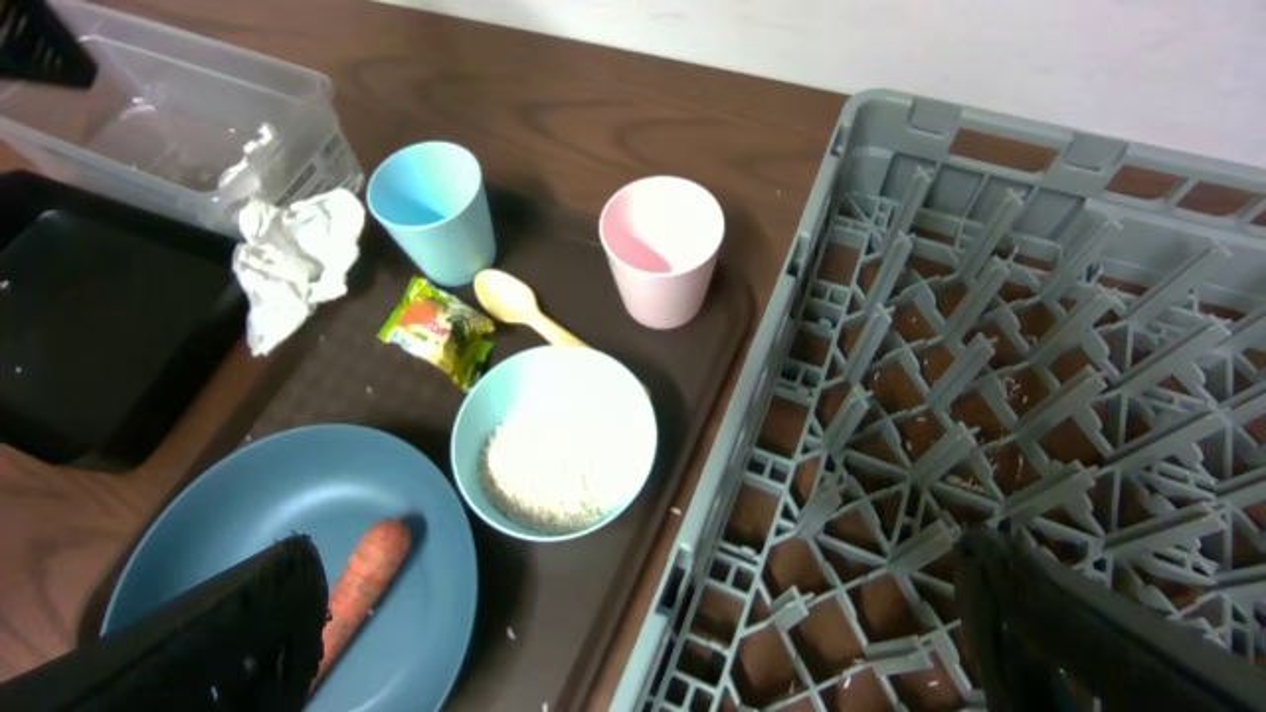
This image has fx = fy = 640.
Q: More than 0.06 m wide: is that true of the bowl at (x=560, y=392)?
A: Yes
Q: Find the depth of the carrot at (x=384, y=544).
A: Approx. 37.0 cm
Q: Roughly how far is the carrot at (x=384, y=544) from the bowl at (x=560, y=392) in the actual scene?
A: Approx. 13.7 cm
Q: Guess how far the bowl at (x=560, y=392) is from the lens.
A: Approx. 41.5 cm
